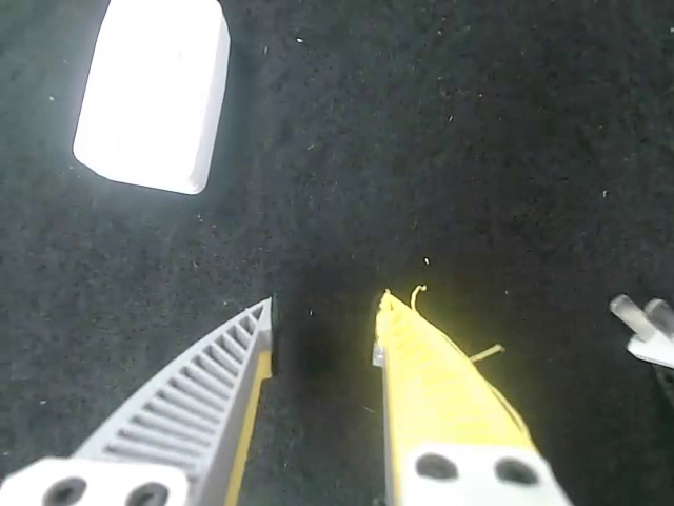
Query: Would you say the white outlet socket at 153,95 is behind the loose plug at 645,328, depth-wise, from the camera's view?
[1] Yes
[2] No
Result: 2
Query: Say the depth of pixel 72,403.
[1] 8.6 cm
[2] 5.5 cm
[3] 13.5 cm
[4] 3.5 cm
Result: 3
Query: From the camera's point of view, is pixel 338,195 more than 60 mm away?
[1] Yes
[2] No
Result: 1
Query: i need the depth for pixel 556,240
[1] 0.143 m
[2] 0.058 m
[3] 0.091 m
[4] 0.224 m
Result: 1
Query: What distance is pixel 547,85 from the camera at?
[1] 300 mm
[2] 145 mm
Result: 2
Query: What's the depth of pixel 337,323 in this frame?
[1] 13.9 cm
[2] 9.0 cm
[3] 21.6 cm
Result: 1
